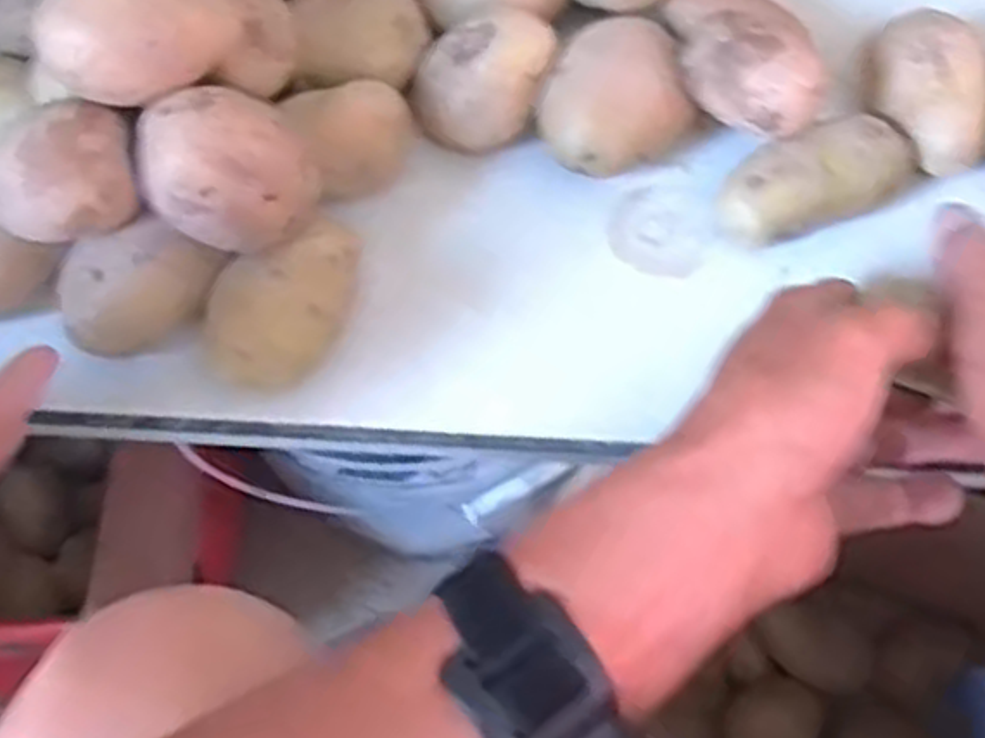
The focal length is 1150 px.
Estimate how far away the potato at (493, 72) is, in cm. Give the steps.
Endpoints: (506, 7), (453, 151)
Physical span ≈ 6.9 cm
Apparent span = √((506 - 453)² + (151 - 7)²) = 153 px
Distance from the camera = focal length · physical span / apparent span = 1150 · 6.9 / 153 = 51.9 cm
